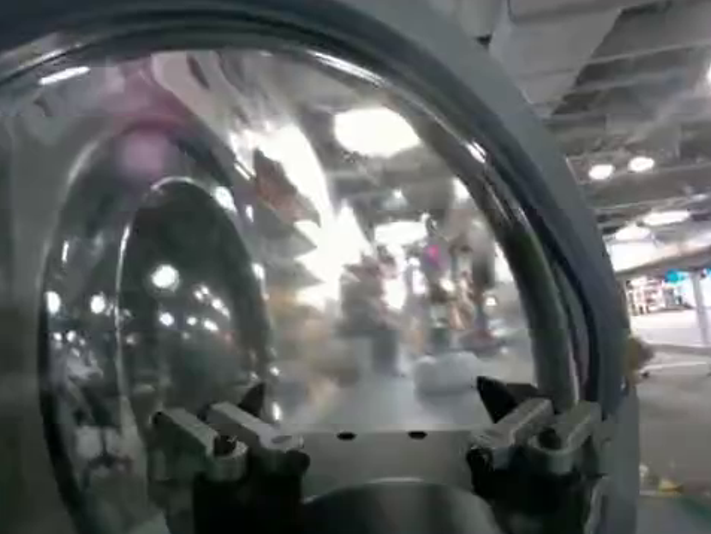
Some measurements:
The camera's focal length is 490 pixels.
- estimated 3D distance, the spot at pixel x=573, y=33 to the spot at pixel x=529, y=85: 1.26m.
- the spot at pixel x=586, y=39 → the spot at pixel x=567, y=49 length: 0.23m.
- camera-to-spot at pixel x=529, y=85 distance: 6.09m.
